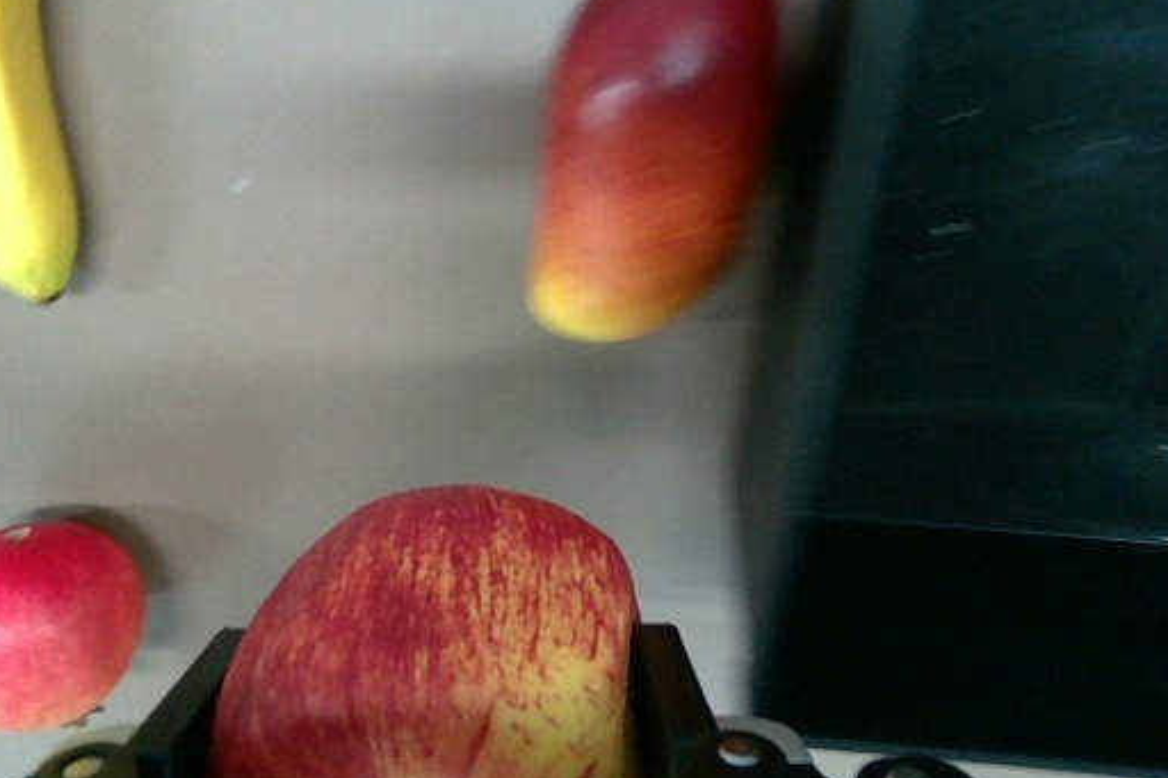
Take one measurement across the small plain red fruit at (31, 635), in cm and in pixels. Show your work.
Actual size ≈ 7.6 cm
Edge pixels: (31, 523), (31, 731)
Apparent size = 731 - 523 = 208 px
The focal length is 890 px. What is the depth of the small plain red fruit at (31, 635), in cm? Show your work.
Depth = focal length · actual size / apparent size = 890 · 7.6 / 208 = 32.5 cm
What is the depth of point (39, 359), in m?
0.336
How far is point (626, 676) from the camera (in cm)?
13.5
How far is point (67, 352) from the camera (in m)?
0.333
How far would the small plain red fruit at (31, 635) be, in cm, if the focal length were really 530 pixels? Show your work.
Depth = focal length · actual size / apparent size = 530 · 7.6 / 208 = 19.4 cm
